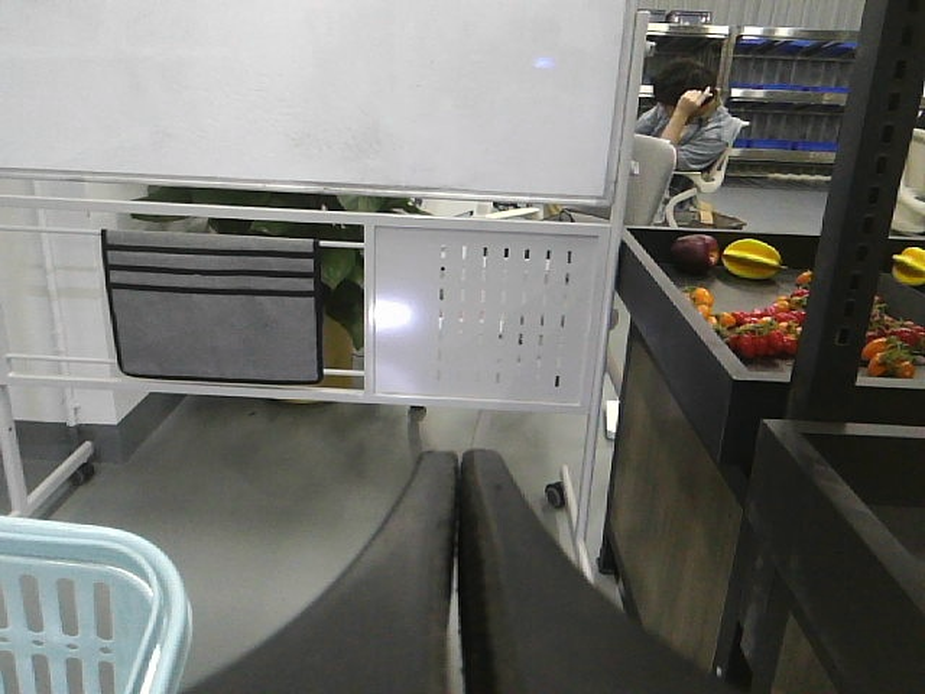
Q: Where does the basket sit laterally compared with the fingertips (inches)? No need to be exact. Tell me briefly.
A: Approximately 7 inches left.
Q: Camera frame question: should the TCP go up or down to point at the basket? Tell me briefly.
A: Down, in its own frame.
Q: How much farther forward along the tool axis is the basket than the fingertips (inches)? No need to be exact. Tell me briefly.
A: Around 7 inches to go.
